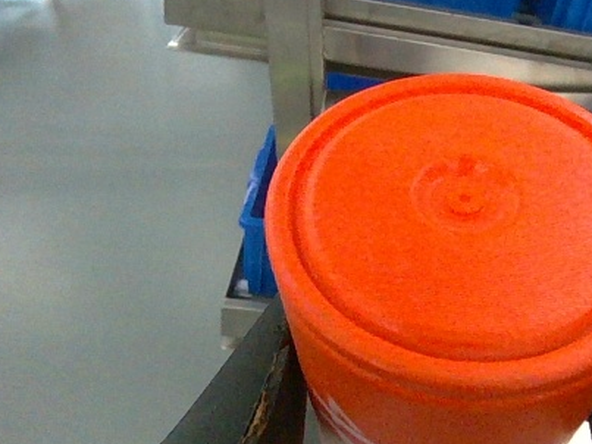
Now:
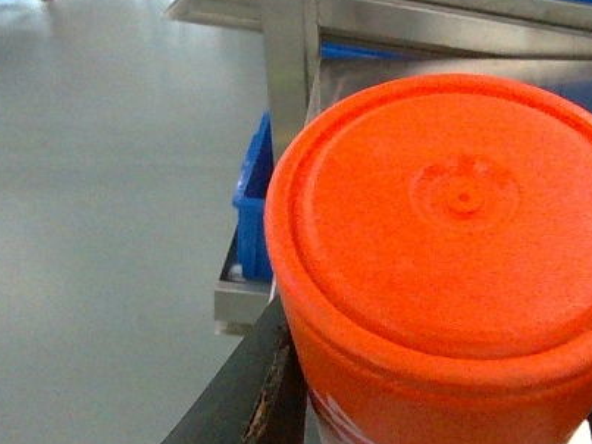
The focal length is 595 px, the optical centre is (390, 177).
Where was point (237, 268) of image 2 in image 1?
[243, 283]
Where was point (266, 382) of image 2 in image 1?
on the gripper
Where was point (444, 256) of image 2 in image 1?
moved
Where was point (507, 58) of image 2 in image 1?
hidden
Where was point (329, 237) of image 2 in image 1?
moved
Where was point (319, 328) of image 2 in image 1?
on the gripper
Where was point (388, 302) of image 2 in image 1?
on the gripper
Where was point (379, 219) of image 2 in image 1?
moved
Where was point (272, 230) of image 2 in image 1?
on the gripper
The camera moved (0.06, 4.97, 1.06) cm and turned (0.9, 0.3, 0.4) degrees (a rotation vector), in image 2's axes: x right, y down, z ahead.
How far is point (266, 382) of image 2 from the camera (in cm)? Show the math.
Same point in image 1: it moves with the camera, so can't triangulate
Depth by eye ≈ 7.2 cm
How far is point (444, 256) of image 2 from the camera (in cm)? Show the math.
Same point in image 1: it moved, so can't triangulate
Depth by eye ≈ 6.6 cm
